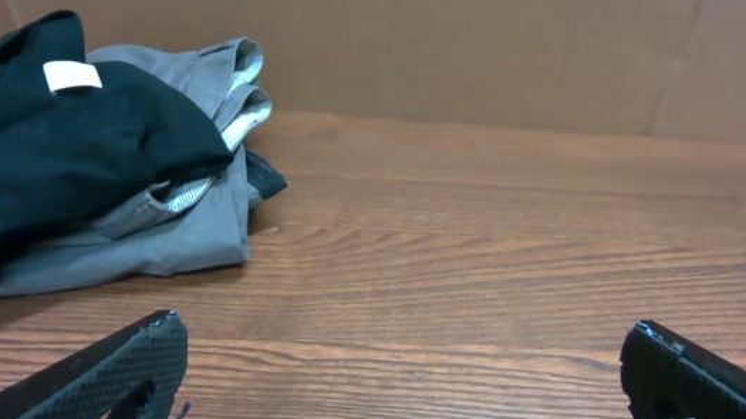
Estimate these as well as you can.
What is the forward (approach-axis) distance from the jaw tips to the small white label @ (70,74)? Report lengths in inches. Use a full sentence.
Only counting the approach direction, the small white label @ (70,74) is forward of the fingertip plane by 11.1 in.
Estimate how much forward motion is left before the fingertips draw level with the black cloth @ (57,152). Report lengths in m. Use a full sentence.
In the pointing direction, the distance still to close between the jaws and the black cloth @ (57,152) is 0.189 m.
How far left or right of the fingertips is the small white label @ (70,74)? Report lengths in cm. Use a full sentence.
The lateral offset of the small white label @ (70,74) from the gripper fingertips is 26.2 cm left.
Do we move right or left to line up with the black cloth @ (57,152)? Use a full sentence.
To bring the tool in line with the black cloth @ (57,152), nudge it left.
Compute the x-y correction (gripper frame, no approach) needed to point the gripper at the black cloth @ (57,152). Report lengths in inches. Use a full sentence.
The sideways and vertical offset from the gripper's axis to the black cloth @ (57,152) is 8.5 in left and 1.6 in down.
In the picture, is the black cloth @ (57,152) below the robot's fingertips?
No.
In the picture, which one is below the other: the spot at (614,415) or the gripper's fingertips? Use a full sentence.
In the picture, the spot at (614,415) is below the gripper's fingertips.
